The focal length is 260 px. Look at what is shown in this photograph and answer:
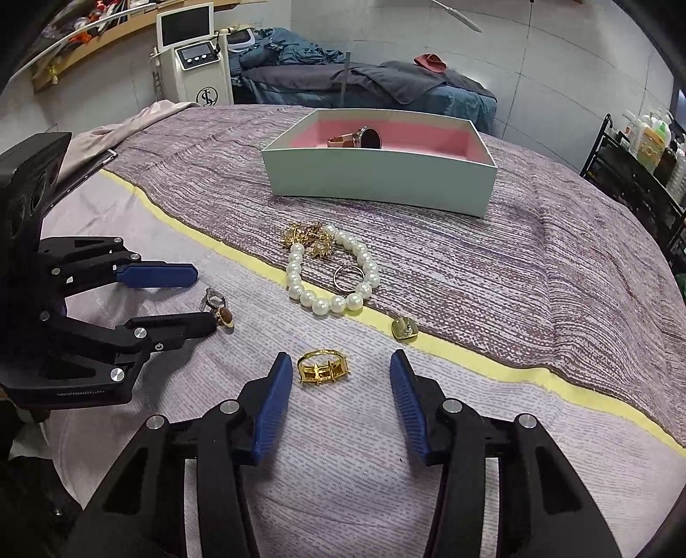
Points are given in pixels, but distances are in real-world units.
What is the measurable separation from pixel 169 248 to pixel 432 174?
22.8 centimetres

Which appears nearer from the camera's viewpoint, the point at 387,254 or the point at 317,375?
the point at 317,375

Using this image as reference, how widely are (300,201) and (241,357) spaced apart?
5.96 inches

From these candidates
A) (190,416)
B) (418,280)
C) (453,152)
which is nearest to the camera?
(190,416)

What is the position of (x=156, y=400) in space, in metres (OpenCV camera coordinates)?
(-0.101, 0.061, 0.107)

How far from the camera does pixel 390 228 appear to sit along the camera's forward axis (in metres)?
0.191

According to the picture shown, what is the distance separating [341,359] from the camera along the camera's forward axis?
122mm

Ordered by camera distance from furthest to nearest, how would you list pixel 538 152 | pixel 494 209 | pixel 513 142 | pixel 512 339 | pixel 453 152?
pixel 513 142, pixel 538 152, pixel 453 152, pixel 494 209, pixel 512 339

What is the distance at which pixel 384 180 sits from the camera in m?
0.197

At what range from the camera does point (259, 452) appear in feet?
0.206

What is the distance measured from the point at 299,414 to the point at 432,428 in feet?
0.195

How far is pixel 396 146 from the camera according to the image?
0.293 meters

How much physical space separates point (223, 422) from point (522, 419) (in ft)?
0.308

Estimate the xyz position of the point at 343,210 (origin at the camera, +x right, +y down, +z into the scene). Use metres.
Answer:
(0.000, -0.064, 0.209)

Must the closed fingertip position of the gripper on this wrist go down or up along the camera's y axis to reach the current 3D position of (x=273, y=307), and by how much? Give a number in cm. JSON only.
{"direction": "up", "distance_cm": 2.6}

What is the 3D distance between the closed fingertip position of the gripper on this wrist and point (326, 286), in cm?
5.0

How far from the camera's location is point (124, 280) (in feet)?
0.414

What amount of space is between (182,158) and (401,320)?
0.389 meters

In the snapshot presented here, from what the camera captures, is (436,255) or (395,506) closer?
(395,506)

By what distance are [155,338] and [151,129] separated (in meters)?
0.681

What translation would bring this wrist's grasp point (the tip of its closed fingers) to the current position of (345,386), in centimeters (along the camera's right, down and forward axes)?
(0.0, 0.9, -1.3)

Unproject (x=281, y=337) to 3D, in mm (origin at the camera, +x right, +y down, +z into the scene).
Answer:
(-32, 25, 136)

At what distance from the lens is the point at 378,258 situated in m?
0.172

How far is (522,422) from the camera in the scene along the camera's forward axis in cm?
6.1

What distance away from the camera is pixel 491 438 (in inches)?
2.49

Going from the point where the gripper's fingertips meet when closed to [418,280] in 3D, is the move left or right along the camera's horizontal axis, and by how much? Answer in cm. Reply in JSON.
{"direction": "right", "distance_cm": 4.6}

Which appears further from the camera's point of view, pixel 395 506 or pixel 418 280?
pixel 418 280
